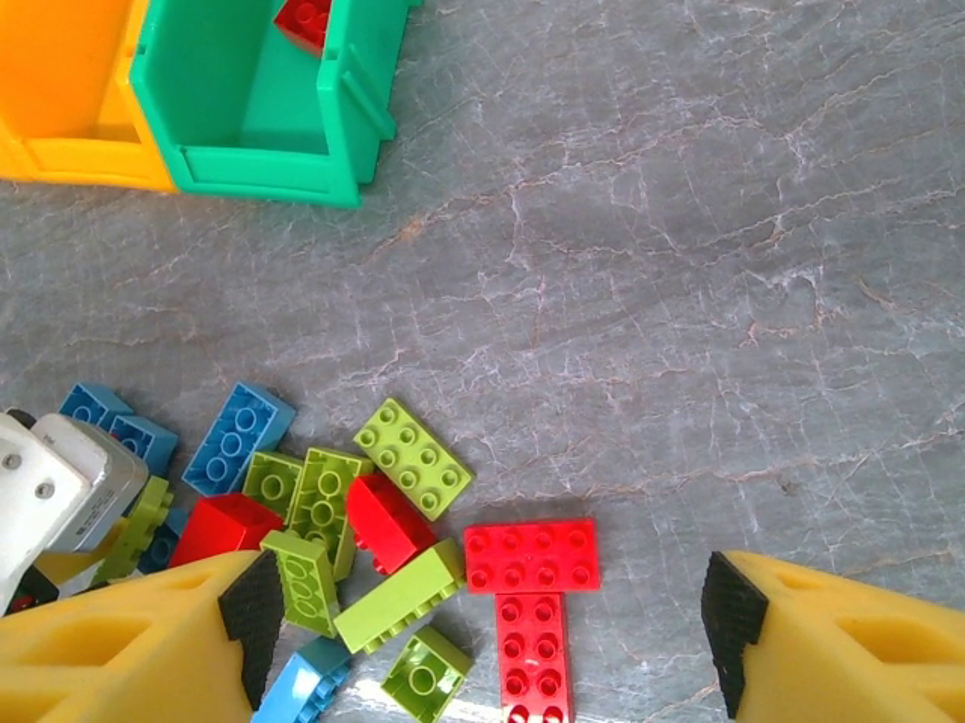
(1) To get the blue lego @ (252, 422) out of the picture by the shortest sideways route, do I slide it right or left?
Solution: Left
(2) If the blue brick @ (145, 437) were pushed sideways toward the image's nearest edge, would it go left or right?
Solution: Left
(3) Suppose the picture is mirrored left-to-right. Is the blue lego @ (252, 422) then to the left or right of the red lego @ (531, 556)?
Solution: Right
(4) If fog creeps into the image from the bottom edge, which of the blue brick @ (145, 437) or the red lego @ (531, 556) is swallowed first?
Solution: The red lego
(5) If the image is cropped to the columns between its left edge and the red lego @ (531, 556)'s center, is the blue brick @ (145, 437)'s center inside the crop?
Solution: Yes
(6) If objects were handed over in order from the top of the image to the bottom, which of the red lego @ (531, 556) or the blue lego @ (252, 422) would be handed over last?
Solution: The red lego
